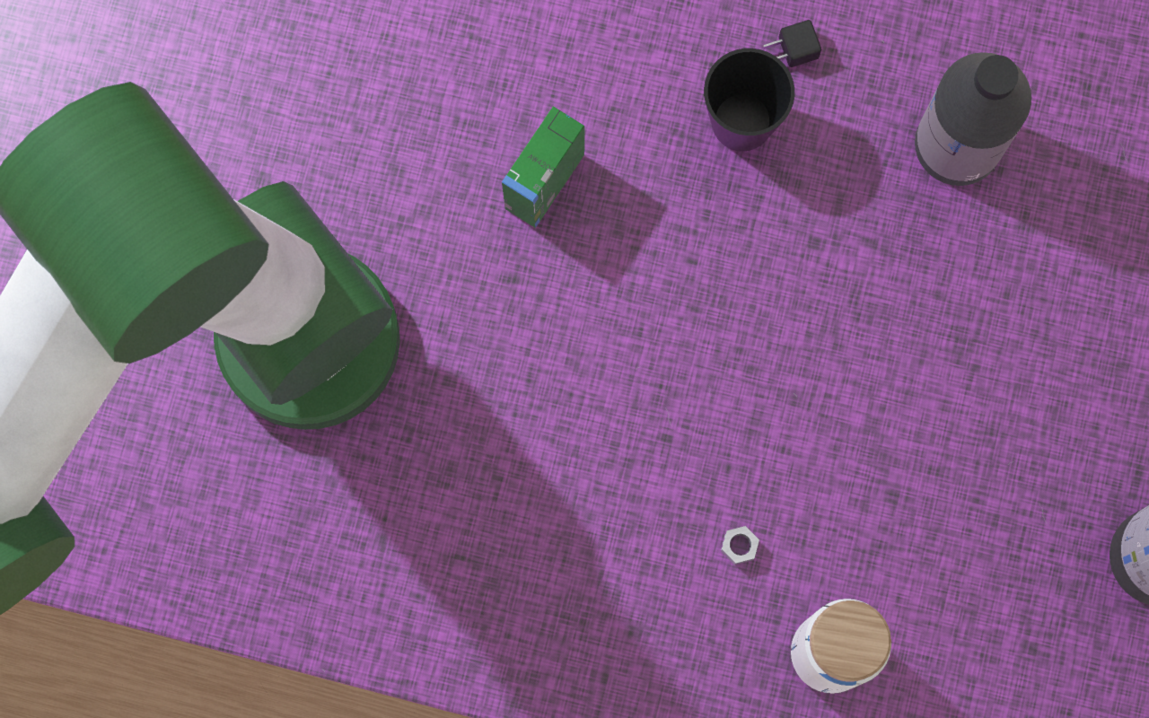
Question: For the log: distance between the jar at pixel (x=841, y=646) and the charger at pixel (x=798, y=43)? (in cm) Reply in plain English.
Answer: Close to 50 cm.

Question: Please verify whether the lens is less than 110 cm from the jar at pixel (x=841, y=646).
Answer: No.

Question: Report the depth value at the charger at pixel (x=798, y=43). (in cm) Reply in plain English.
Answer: About 185 cm from the camera.

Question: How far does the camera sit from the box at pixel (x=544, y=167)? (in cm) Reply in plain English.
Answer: It's 177 cm away.

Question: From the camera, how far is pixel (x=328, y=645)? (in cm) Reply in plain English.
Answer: The camera is 179 cm from pixel (x=328, y=645).

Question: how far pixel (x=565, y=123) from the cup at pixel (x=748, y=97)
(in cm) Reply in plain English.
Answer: I get 17 cm.

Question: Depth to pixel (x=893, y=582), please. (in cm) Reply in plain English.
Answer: About 180 cm from the camera.

